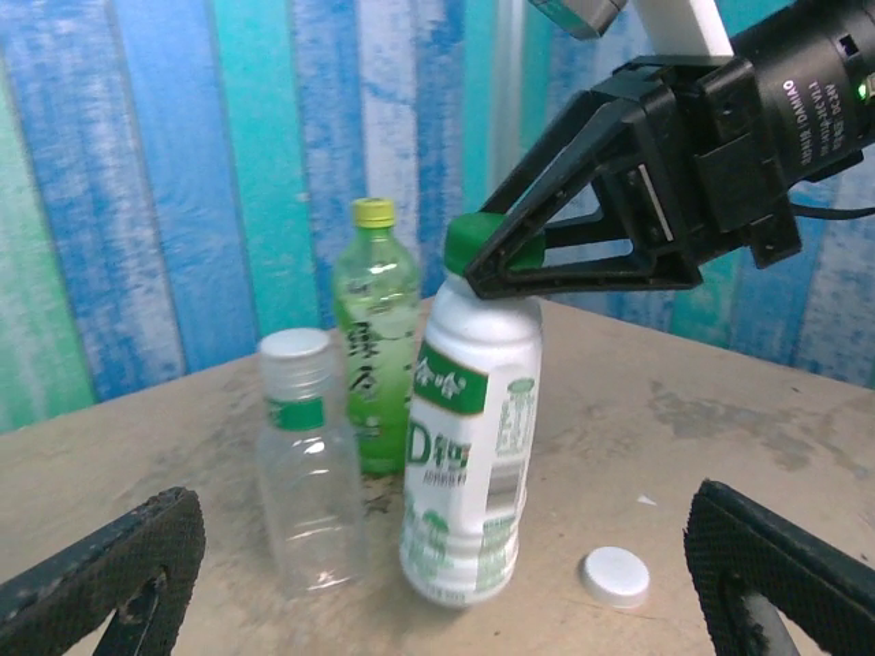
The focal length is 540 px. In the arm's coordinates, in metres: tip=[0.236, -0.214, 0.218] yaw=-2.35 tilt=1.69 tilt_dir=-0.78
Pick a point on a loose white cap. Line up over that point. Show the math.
Loose white cap: at (613, 576)
Where the gripper would land: below the image
Error right in the image ~ 0.105 m
Error up in the image ~ 0.180 m
Image right, in the arm's axes = (cos(yaw), sin(yaw)) = (cos(-2.35), sin(-2.35)) = (-0.703, -0.711)
Image up, in the arm's axes = (-sin(yaw), cos(yaw)) = (0.711, -0.703)
Move = error right * image right + error up * image up = 0.105 * (-0.703, -0.711) + 0.180 * (0.711, -0.703) = (0.054, -0.201) m
New position = tip + move = (0.236, -0.214) + (0.054, -0.201) = (0.290, -0.415) m
Length of the move = sqrt(0.054**2 + (-0.201)**2) = 0.208 m
Lined up before the move (within 0.02 m)? 0.208 >= 0.02, so no
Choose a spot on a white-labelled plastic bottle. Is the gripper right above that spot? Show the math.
White-labelled plastic bottle: at (472, 465)
Where the gripper would land: below the image
Error right in the image ~ 0.012 m
Error up in the image ~ 0.127 m
Image right, in the arm's axes = (cos(yaw), sin(yaw)) = (cos(-2.35), sin(-2.35)) = (-0.703, -0.711)
Image up, in the arm's axes = (-sin(yaw), cos(yaw)) = (0.711, -0.703)
Move = error right * image right + error up * image up = 0.012 * (-0.703, -0.711) + 0.127 * (0.711, -0.703) = (0.082, -0.098) m
New position = tip + move = (0.236, -0.214) + (0.082, -0.098) = (0.318, -0.312) m
Length of the move = sqrt(0.082**2 + (-0.098)**2) = 0.128 m
Lined up (within 0.02 m)? 0.128 >= 0.02, so no
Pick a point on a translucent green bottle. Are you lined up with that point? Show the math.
Translucent green bottle: at (373, 356)
Where the gripper would land: below the image
Error right in the image ~ -0.053 m
Error up in the image ~ 0.288 m
Image right, in the arm's axes = (cos(yaw), sin(yaw)) = (cos(-2.35), sin(-2.35)) = (-0.703, -0.711)
Image up, in the arm's axes = (-sin(yaw), cos(yaw)) = (0.711, -0.703)
Move = error right * image right + error up * image up = -0.053 * (-0.703, -0.711) + 0.288 * (0.711, -0.703) = (0.242, -0.165) m
New position = tip + move = (0.236, -0.214) + (0.242, -0.165) = (0.478, -0.379) m
Length of the move = sqrt(0.242**2 + (-0.165)**2) = 0.293 m
Lined up (within 0.02 m)? 0.293 >= 0.02, so no
